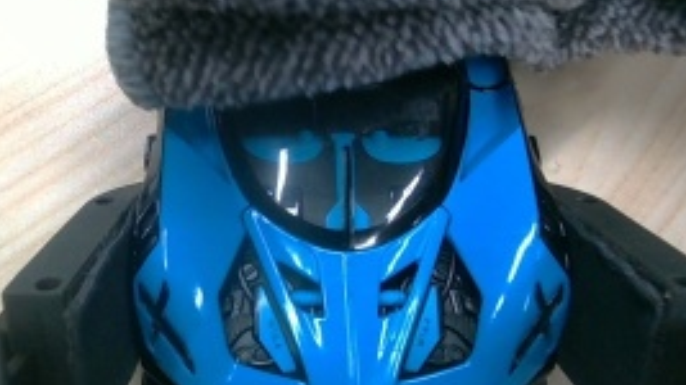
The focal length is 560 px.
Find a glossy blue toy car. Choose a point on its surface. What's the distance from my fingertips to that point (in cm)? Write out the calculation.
Where the fingertips would meet: pixel (333, 222), depth ≈ 11.4 cm
Glossy blue toy car: pixel (350, 281), depth ≈ 7.4 cm
Ahead = object depth - fingertip depth = 7.4 - 11.4 = -4.0 cm
Right of the fingertips ≈ -0.1 cm
Down from the fingertips ≈ 0.5 cm
Total distance = √(ahead² + right² + down²) = √((-4.0)² + (-0.1)² + 0.5²) = 4.0 cm
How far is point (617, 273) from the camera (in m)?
0.068
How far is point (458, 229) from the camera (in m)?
0.077
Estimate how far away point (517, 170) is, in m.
0.080
